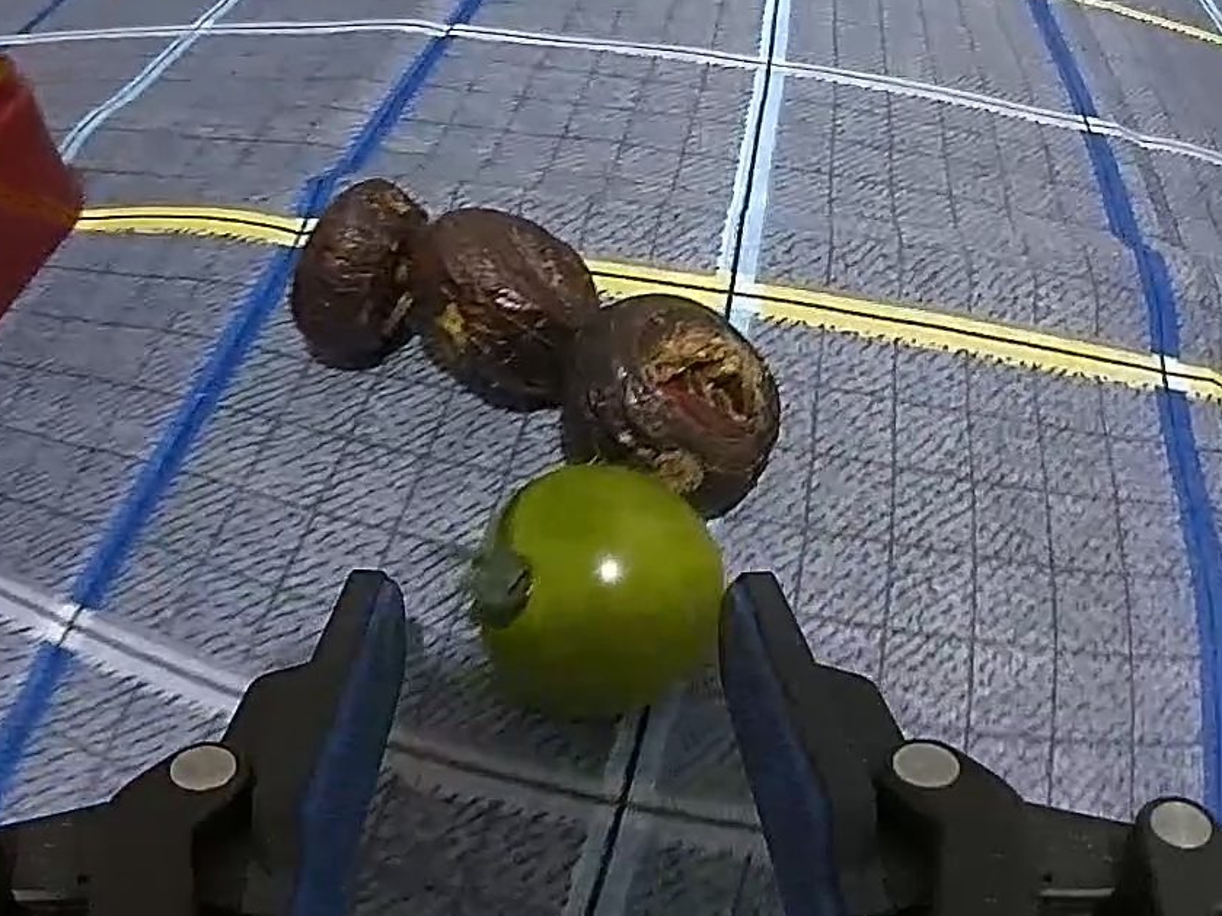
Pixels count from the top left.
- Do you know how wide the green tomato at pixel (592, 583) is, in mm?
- Close to 34 mm.
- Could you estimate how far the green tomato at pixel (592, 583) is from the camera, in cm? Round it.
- Somewhere near 11 cm.
